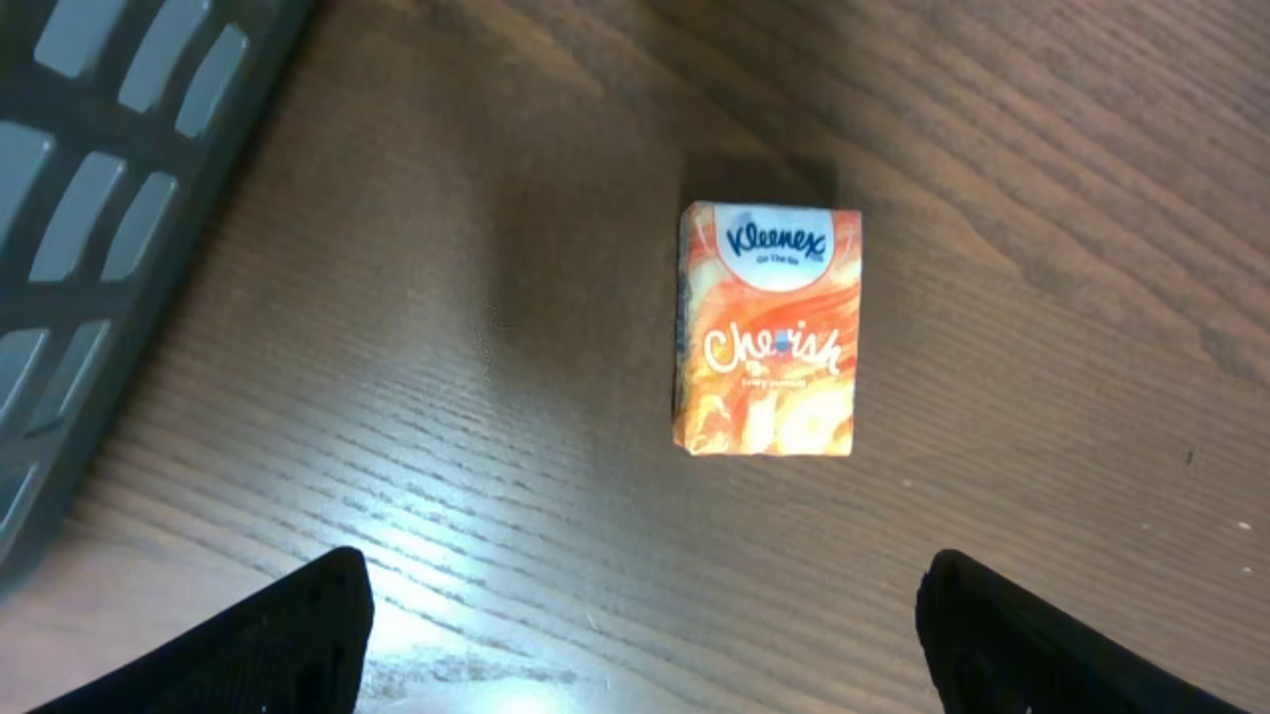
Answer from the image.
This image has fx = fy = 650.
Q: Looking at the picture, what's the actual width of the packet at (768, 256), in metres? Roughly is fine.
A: The width of the packet at (768, 256) is 0.05 metres.
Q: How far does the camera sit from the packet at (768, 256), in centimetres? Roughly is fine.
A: In this image, the depth of the packet at (768, 256) is roughly 19 centimetres.
